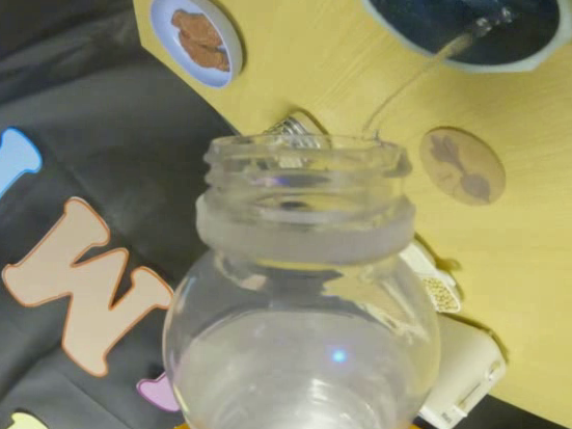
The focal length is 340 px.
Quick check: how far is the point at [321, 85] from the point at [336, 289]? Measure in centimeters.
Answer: approx. 35.0 cm
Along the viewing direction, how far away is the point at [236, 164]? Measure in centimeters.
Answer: approx. 6.8 cm
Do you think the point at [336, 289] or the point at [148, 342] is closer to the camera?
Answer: the point at [336, 289]
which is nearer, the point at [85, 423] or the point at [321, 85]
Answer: the point at [321, 85]
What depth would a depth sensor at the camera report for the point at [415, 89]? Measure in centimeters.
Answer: approx. 26.5 cm
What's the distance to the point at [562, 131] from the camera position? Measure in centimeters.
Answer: approx. 17.3 cm
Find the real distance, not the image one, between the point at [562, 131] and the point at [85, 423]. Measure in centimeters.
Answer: approx. 108.2 cm
